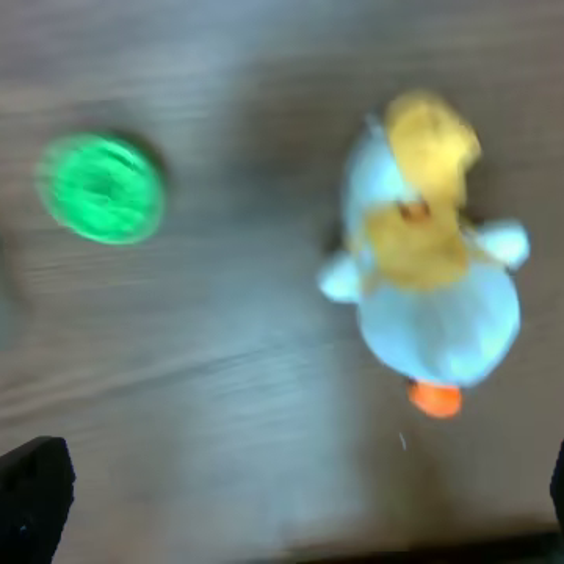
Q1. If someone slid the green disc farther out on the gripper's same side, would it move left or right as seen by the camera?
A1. left

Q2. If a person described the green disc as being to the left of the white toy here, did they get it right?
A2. yes

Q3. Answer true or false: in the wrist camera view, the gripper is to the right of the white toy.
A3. false

